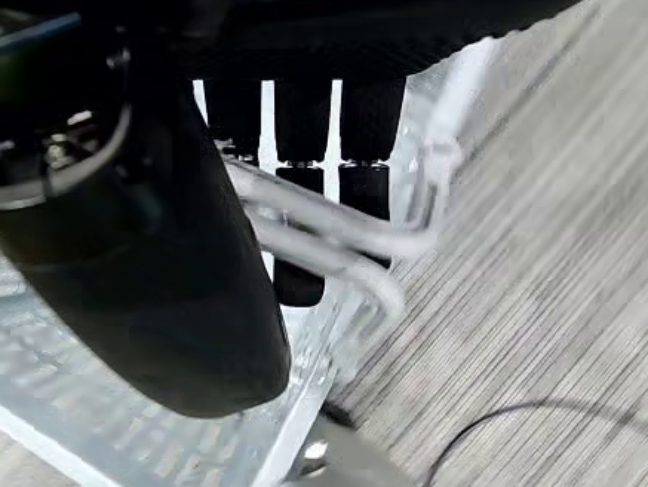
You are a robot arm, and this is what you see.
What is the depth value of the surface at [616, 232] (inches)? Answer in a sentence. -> The surface at [616, 232] sits 25.9 in from the camera.
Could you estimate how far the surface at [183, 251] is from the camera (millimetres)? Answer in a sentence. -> The surface at [183, 251] lies at roughly 59 mm from the camera.
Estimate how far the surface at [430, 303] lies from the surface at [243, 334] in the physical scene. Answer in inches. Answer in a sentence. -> In the real scene, the surface at [243, 334] and the surface at [430, 303] are separated by 22.8 in, point to point.
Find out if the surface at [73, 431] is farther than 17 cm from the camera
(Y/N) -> Y
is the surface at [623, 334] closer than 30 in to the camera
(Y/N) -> Y
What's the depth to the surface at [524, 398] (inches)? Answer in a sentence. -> The surface at [524, 398] appears at a camera distance of 24.5 in.
